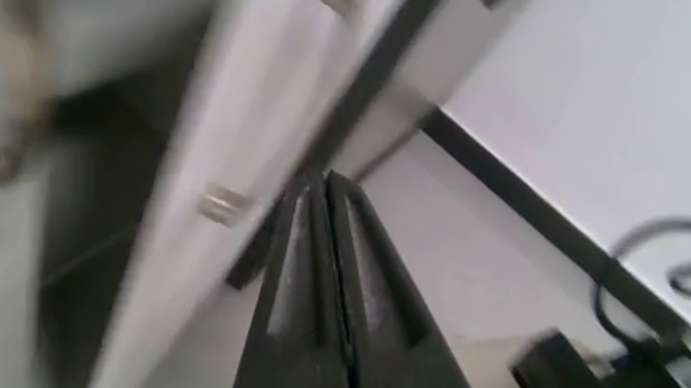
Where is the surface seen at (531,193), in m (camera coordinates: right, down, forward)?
(0.441, -0.001, 1.322)

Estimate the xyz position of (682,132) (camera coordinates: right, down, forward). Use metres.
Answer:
(0.666, -0.122, 1.127)

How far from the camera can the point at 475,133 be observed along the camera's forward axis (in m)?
1.322

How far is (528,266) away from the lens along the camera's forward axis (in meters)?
1.336

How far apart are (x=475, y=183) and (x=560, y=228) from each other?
0.228 metres

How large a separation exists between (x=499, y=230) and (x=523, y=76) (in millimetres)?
378

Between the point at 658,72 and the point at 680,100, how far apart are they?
0.229 ft

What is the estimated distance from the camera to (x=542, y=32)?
1154 millimetres

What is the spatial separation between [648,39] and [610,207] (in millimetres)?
374

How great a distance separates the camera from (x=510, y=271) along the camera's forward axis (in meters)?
1.286

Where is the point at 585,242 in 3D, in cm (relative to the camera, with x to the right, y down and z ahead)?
(56.6, 11.8, 131.6)

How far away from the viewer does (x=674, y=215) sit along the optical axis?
1.198 meters

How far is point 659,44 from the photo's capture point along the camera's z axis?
1073mm

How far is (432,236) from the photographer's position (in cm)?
122.2

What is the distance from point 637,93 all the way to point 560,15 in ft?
0.726

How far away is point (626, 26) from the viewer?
108.3cm

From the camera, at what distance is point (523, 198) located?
1.335 metres

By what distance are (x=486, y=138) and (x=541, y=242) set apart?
32.2 centimetres
